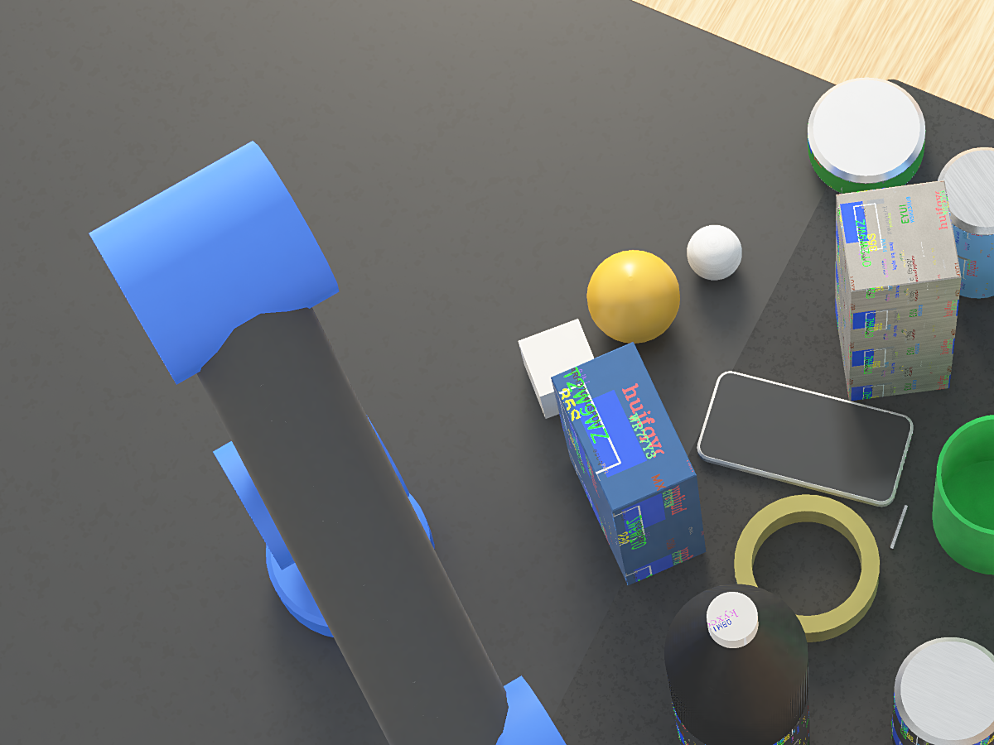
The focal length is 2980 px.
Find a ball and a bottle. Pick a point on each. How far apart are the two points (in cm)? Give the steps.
Ball: at (714, 252), depth ~ 213.5 cm
Bottle: at (738, 670), depth ~ 178.0 cm
Gap across the image ~ 26.4 cm
Depth gap = 213.5 - 178.0 = 35.5 cm
Distance = sqrt(gap across the image**2 + depth gap**2) = sqrt(26.4**2 + 35.5**2) = 44.2 cm
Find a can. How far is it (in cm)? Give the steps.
Position in the image: (866, 136)
Edges: (807, 141), (924, 126)
Size in the image = sqrt((924 - 807)**2 + (141 - 126)**2) = 118 px
True size ~ 8.5 cm
Distance = focal length * true size / size in the image = 2980 * 8.5 / 118 = 214.7 cm
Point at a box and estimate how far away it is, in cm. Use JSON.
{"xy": [630, 463], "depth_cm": 194.8}
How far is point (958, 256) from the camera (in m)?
2.078
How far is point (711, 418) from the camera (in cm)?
212.1
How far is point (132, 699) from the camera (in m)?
2.100
